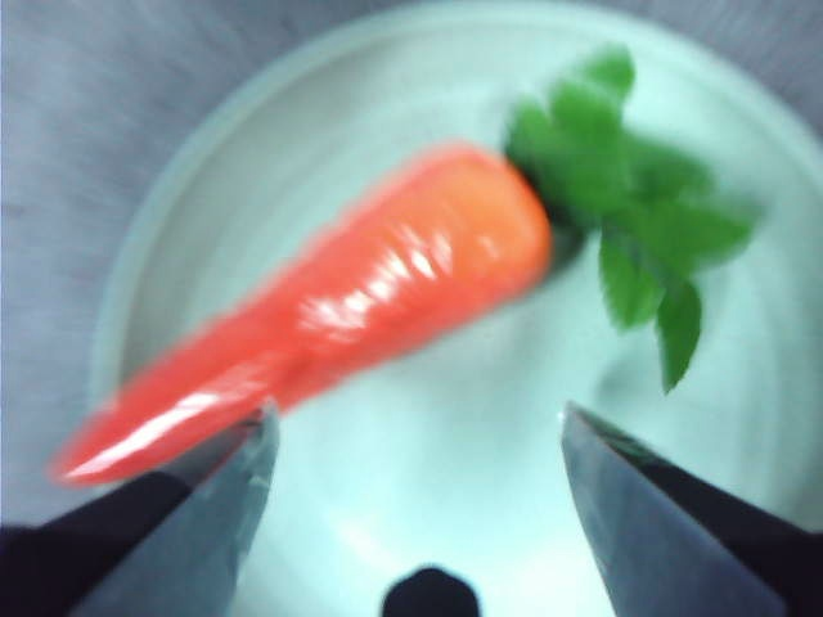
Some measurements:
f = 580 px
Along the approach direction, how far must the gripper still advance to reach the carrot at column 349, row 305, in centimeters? Estimated 1.6 centimeters.
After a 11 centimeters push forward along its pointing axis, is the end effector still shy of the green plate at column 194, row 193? nope
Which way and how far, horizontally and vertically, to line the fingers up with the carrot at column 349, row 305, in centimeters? 1.8 centimeters left and 2.2 centimeters up in the end effector's frame.
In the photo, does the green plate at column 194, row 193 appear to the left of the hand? yep
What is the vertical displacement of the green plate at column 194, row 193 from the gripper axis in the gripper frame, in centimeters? Just 3.8 centimeters up.
